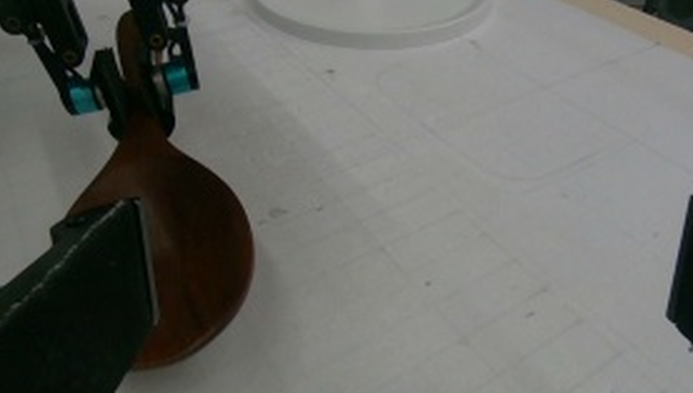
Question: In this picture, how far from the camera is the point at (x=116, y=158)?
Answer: Around 21.7 cm

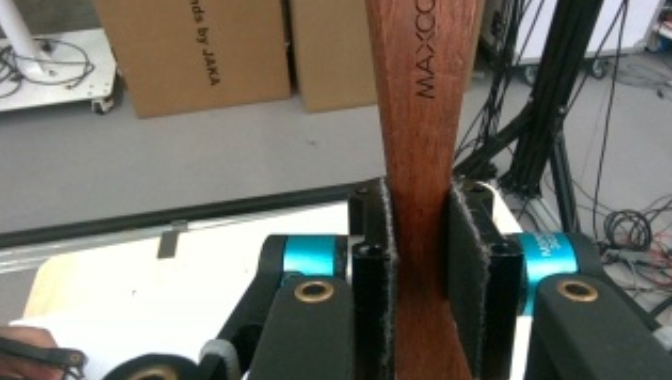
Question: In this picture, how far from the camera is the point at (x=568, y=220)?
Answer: Around 125.4 cm

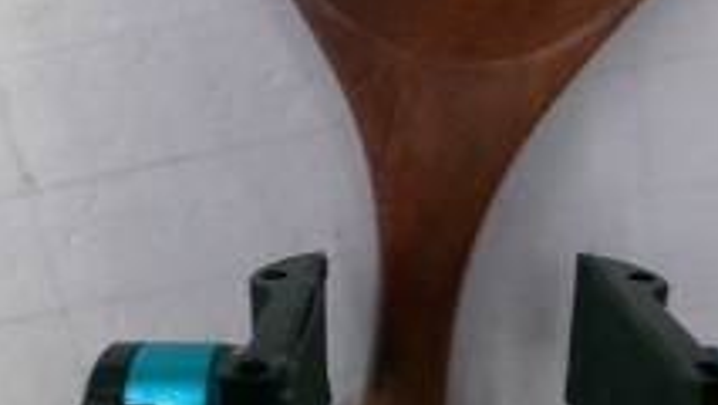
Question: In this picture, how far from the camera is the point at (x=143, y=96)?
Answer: Around 11.2 cm

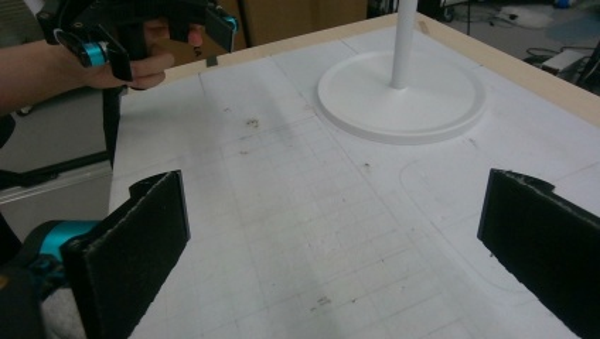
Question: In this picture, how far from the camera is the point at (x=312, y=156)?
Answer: Around 32.9 cm

